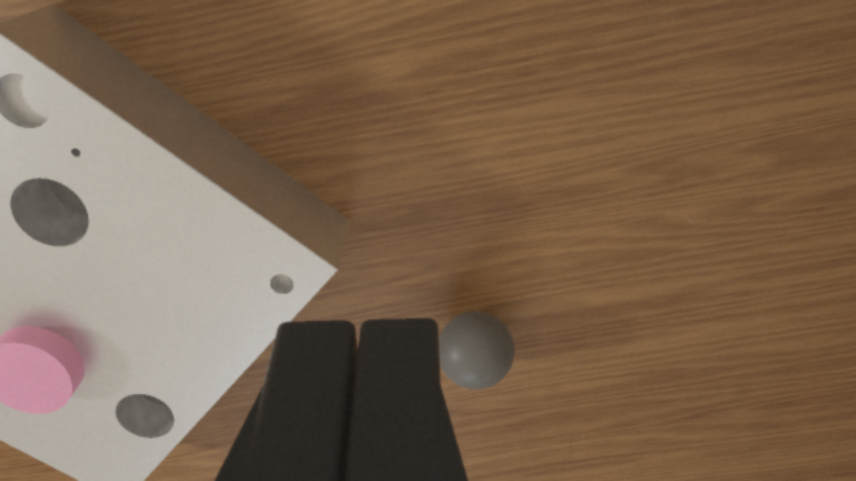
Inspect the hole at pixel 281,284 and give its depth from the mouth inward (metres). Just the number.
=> 0.006
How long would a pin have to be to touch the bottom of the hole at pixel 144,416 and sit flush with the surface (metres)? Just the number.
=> 0.026
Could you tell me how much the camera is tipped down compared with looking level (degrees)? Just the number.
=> 62
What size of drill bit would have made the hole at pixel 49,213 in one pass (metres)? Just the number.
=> 0.034
